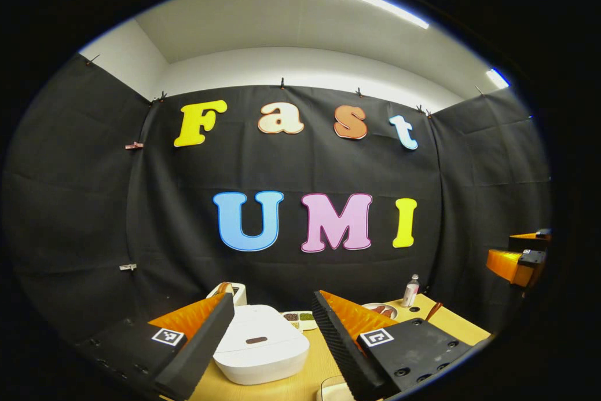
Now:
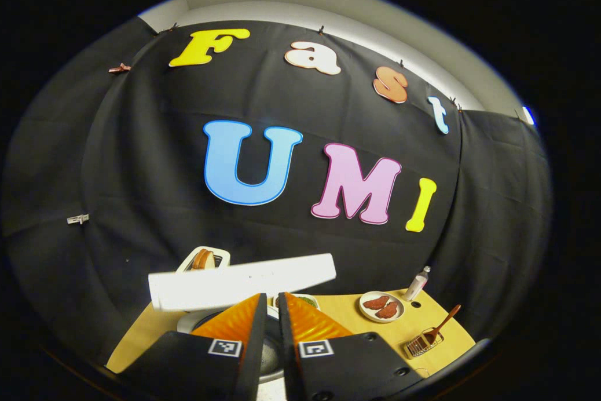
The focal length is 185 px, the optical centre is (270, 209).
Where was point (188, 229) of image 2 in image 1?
[213, 271]
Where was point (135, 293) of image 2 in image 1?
hidden
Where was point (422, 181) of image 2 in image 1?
[398, 202]
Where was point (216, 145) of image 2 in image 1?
[224, 211]
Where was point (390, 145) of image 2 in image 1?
[358, 180]
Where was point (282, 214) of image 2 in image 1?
[280, 254]
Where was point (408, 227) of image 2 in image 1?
[395, 245]
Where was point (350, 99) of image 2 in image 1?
[315, 153]
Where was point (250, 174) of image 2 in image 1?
[251, 228]
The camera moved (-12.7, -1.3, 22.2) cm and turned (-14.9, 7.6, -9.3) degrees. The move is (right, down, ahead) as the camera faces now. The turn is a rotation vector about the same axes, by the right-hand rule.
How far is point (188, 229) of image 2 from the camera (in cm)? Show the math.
In image 1: (213, 271)
Lens distortion: too large to triangulate
Estimated depth ≈ 59.8 cm
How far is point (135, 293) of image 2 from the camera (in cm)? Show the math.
In image 1: hidden, so can't triangulate
Estimated depth ≈ 62.4 cm
